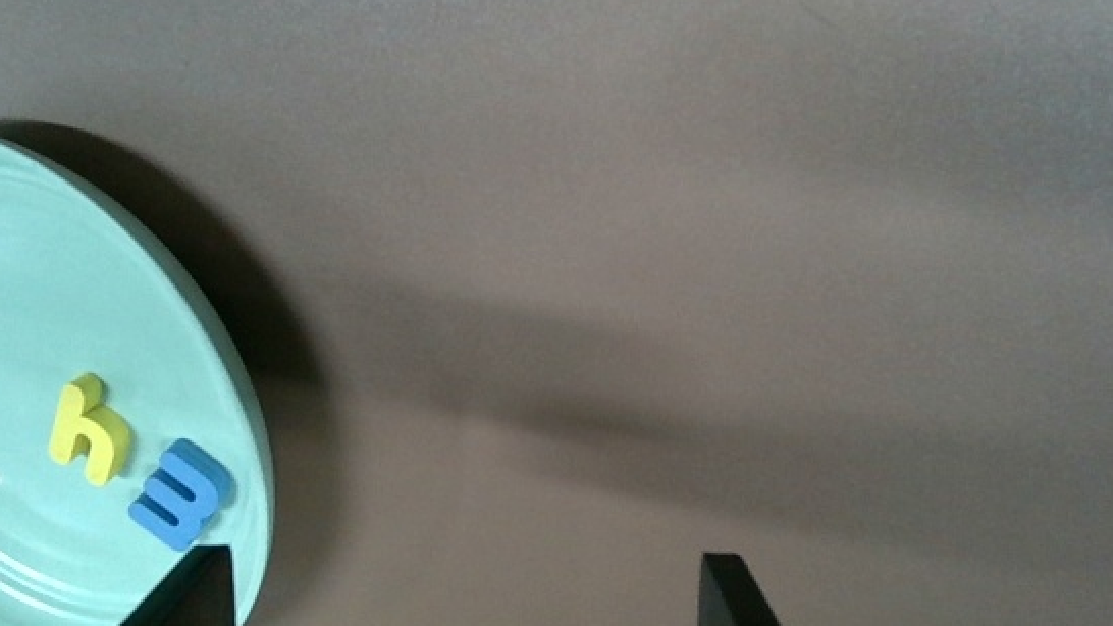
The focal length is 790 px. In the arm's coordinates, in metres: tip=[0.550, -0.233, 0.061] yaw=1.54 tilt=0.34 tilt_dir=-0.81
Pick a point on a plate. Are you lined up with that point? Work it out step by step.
Plate: at (11, 282)
Spot straight below the gripper: (537, 434)
Error right in the picture ≈ -0.173 m
Error up in the picture ≈ 0.037 m
Picture right, in the arm's axes = (cos(yaw), sin(yaw)) = (cos(1.54), sin(1.54)) = (0.031, 1.000)
Picture up, in the arm's axes = (-sin(yaw), cos(yaw)) = (-1.000, 0.031)
Move = error right · picture right + error up · picture up = -0.173 · (0.031, 1.000) + 0.037 · (-1.000, 0.031) = (-0.042, -0.172) m
Target = tip + move = (0.550, -0.233) + (-0.042, -0.172) = (0.508, -0.405) m
Length of the move = √((-0.042)² + (-0.172)²) = 0.177 m
Lined up (within 0.02 m)? 0.177 ≥ 0.02, so no
